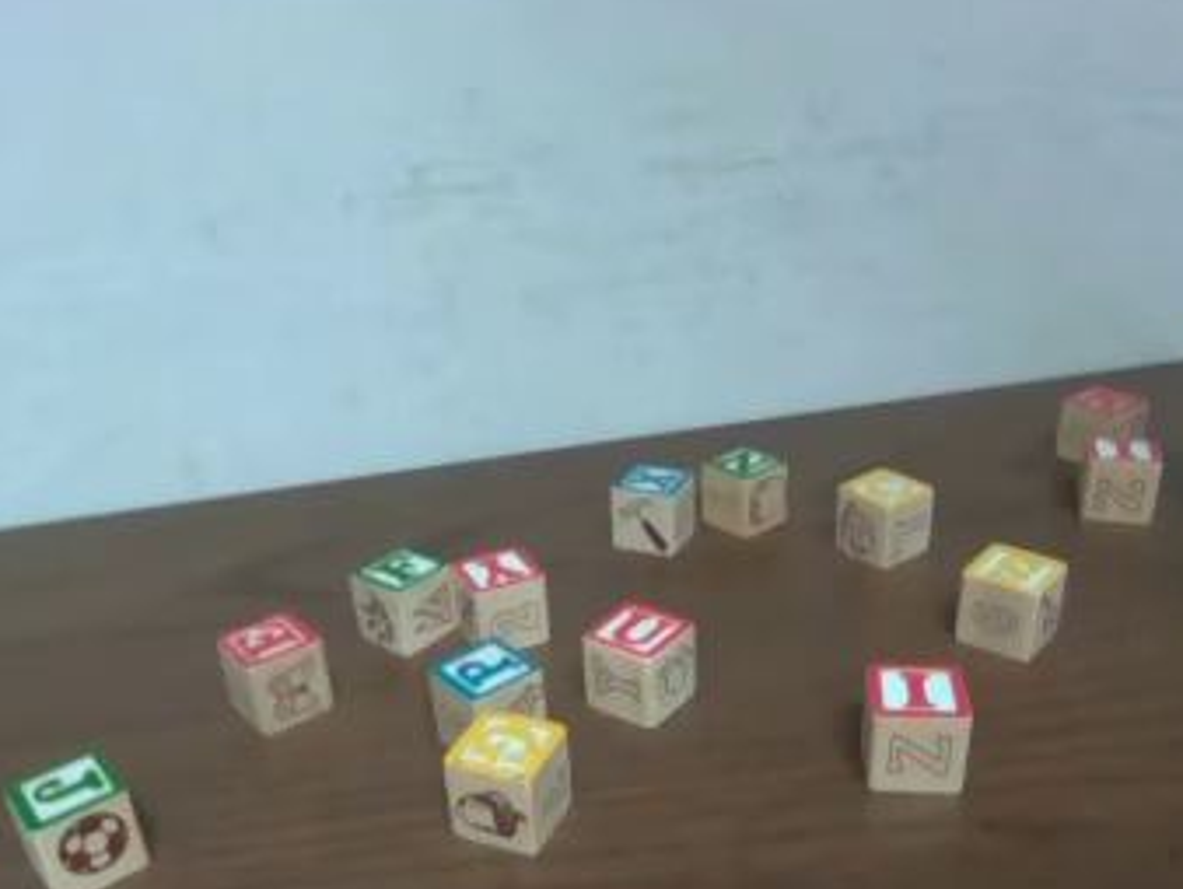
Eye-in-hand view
the yellow-topped cube located at (1016,582) breadth: 1.4 in
